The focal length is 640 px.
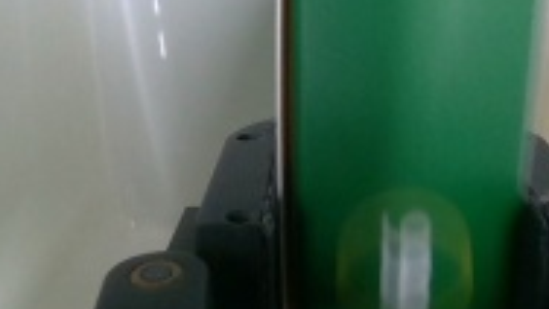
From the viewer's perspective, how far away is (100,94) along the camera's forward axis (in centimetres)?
21.6

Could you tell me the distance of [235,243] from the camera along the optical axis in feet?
0.262

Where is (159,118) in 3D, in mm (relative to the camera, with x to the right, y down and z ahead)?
(-38, -12, 219)

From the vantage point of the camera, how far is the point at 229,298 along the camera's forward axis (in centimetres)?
8.2

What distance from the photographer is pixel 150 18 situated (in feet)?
0.686

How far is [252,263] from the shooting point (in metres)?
0.080

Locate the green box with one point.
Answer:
(410,83)

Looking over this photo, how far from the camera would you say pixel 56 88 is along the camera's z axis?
211 millimetres

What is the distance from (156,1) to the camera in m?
0.207

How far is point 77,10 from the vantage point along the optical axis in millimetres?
207

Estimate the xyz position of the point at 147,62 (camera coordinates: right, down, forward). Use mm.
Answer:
(-41, -31, 213)

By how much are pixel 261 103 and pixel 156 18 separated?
0.044 meters
